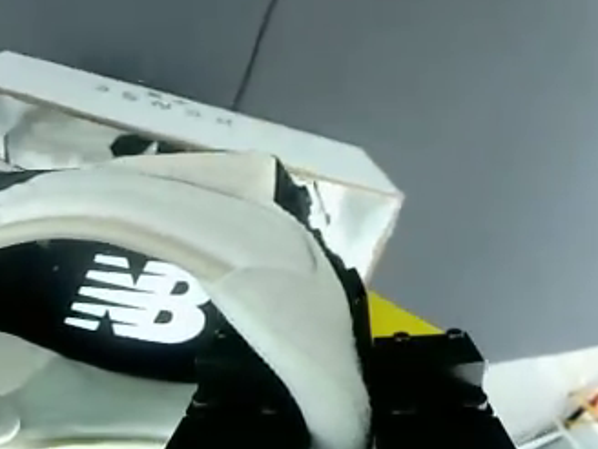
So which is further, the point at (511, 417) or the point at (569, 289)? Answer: the point at (511, 417)
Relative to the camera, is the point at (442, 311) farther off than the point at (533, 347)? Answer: no
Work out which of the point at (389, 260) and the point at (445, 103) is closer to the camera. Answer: the point at (445, 103)
